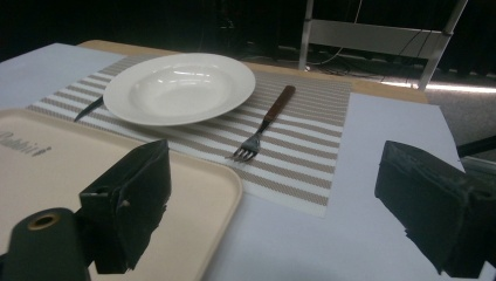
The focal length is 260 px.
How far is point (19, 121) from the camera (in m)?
0.352
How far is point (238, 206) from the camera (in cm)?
24.5
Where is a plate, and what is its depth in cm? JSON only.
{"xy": [178, 88], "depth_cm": 41.2}
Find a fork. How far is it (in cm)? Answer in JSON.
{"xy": [263, 125], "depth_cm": 34.0}
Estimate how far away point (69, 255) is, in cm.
4.9
